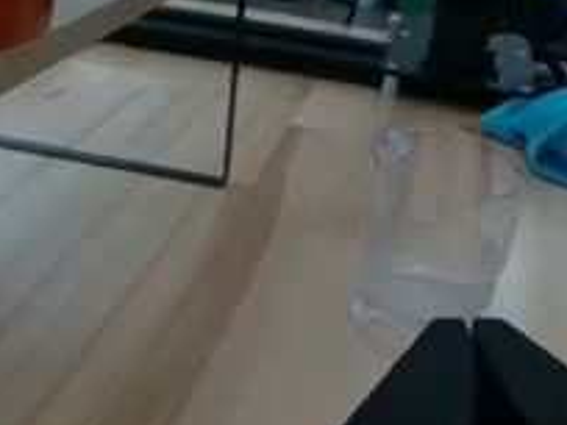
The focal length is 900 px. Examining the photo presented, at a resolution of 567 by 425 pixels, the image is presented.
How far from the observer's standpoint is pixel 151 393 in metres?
0.366

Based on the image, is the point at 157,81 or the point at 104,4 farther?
the point at 157,81

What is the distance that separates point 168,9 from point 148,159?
11.76 inches

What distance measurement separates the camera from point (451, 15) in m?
0.720

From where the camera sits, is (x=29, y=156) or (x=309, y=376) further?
(x=29, y=156)

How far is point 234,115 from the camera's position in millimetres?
624

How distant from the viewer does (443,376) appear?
0.281ft

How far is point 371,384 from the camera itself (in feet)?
1.257

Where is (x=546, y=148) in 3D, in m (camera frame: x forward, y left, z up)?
(0.624, -0.187, 0.045)

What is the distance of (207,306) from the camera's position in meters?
0.428

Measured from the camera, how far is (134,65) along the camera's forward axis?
74.2 cm

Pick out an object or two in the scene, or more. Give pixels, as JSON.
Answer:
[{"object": "glass", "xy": [434, 229]}]

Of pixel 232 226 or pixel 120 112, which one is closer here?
pixel 232 226

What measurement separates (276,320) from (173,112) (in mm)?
276

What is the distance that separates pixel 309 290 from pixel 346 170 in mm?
161

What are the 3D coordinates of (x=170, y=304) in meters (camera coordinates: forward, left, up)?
(0.428, 0.051, -0.043)

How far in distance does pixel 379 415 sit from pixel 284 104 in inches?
24.66

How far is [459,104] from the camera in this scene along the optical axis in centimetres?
73.7
